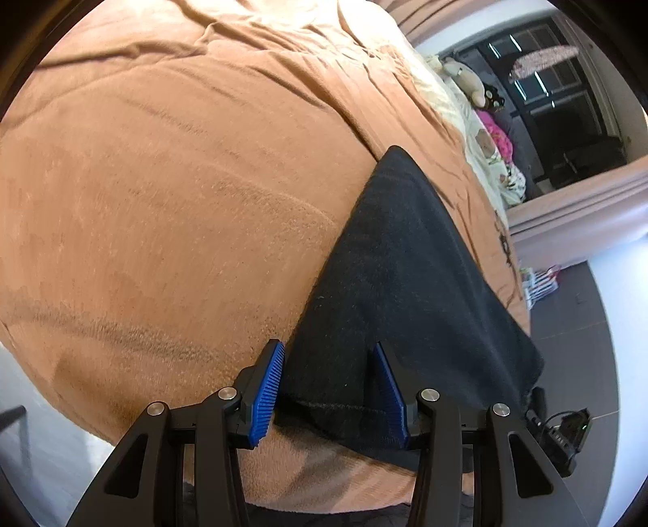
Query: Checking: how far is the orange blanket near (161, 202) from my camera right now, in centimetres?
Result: Estimated at 8.2 cm.
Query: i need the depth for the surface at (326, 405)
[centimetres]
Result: The camera is 9.0 cm from the surface at (326, 405).
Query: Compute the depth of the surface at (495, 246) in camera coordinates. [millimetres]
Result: Somewhere near 557 mm.
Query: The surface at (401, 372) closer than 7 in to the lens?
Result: Yes
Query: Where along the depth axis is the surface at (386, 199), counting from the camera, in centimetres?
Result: Roughly 17.5 cm from the viewpoint.
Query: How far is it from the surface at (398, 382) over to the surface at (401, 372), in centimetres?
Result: 0.6 cm or so.
